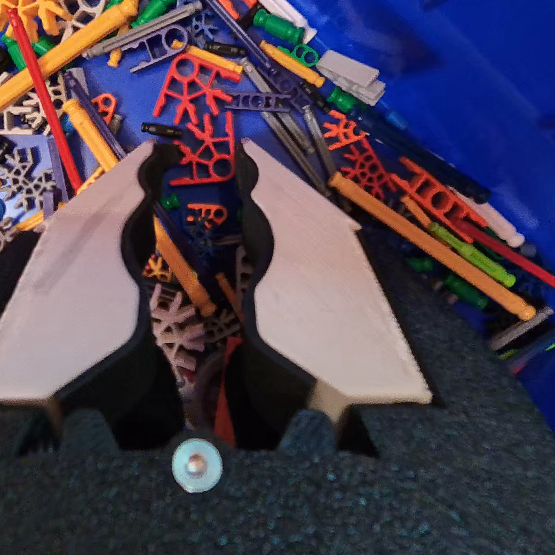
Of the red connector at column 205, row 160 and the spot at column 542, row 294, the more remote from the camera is the spot at column 542, row 294.
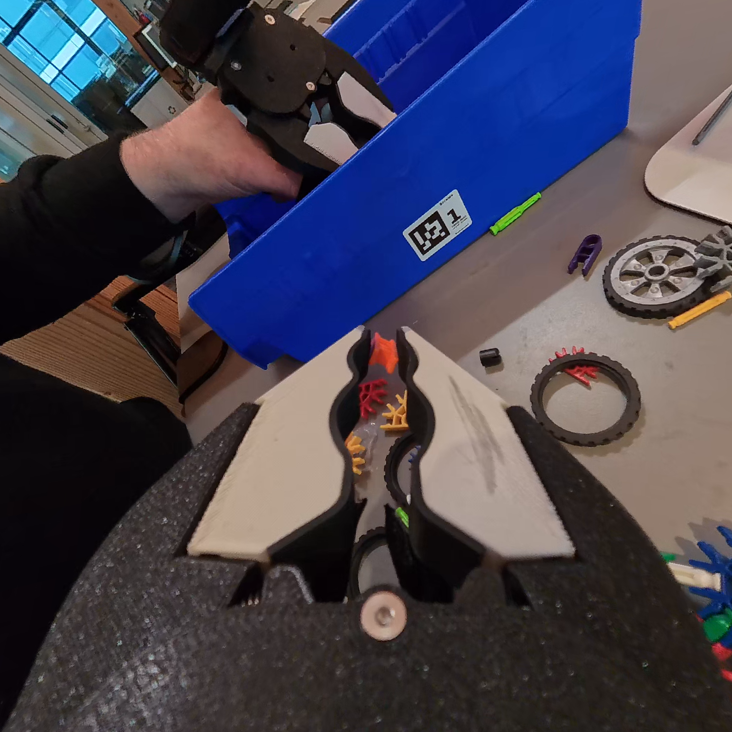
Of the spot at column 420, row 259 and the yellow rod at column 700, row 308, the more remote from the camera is the spot at column 420, row 259.
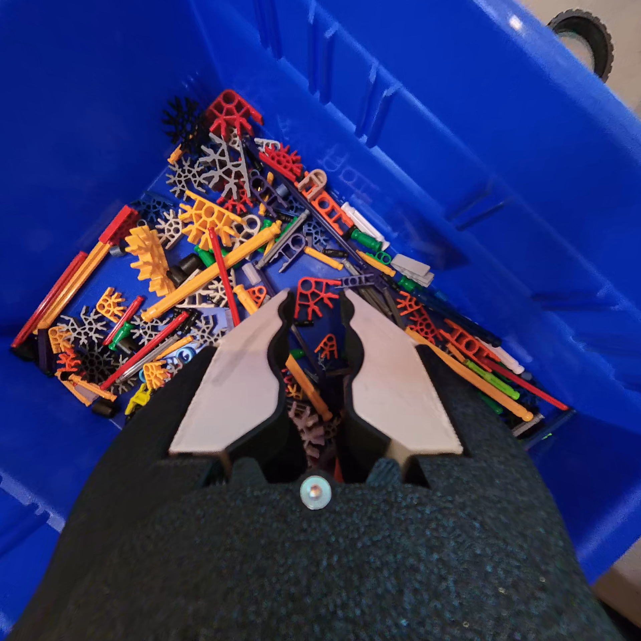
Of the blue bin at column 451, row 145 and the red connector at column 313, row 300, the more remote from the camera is the red connector.
